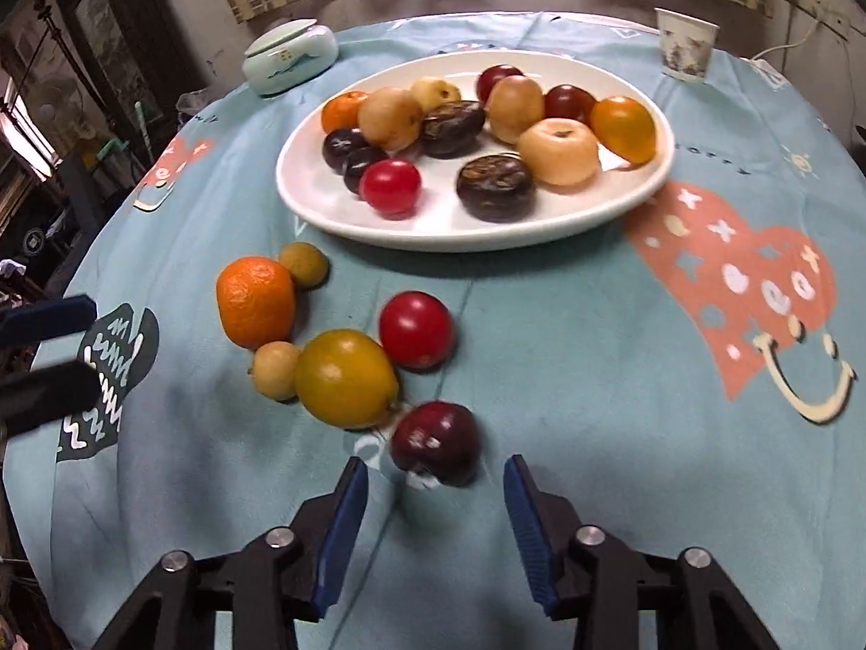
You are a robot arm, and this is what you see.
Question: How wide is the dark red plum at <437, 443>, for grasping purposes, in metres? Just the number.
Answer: 0.032

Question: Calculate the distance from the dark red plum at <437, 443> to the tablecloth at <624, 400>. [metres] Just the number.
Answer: 0.077

